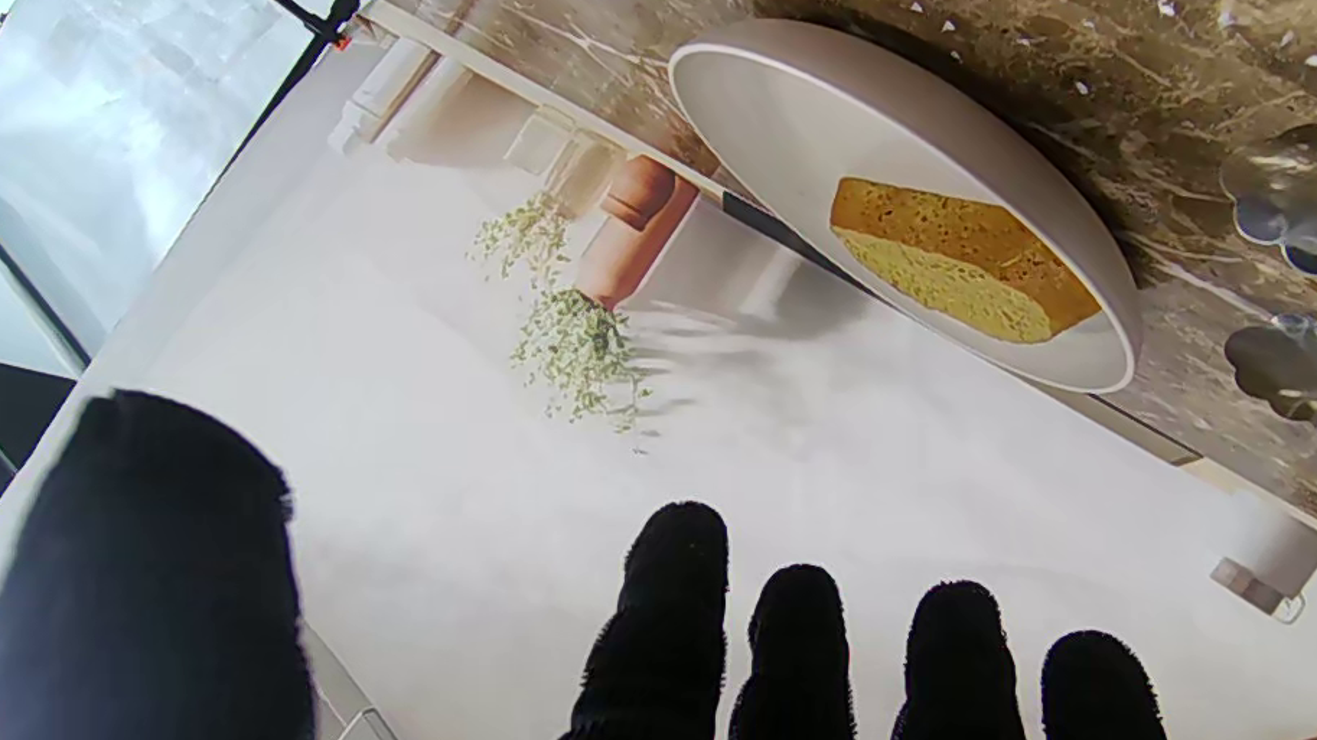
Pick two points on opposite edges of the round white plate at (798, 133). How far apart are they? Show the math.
Real size ≈ 20.3 cm
Opposite edges: (704, 35), (1137, 352)
Apparent size = √((1137 - 704)² + (352 - 35)²) = 537 px
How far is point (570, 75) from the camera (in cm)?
67.0
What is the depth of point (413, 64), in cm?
101.3
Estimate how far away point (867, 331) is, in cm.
72.4
